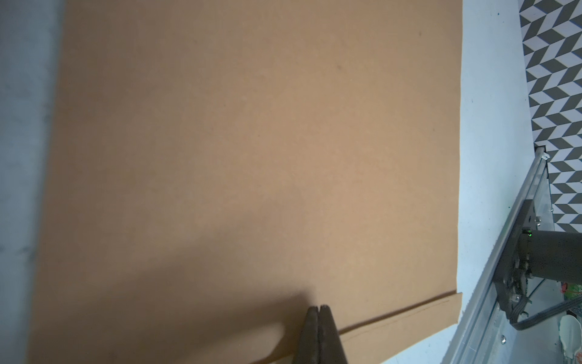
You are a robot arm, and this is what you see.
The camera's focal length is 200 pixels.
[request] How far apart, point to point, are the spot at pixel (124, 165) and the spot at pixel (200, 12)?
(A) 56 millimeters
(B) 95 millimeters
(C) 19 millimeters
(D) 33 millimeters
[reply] (A) 56 millimeters
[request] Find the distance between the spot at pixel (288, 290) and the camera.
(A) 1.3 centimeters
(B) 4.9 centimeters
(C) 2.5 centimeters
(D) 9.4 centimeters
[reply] (D) 9.4 centimeters
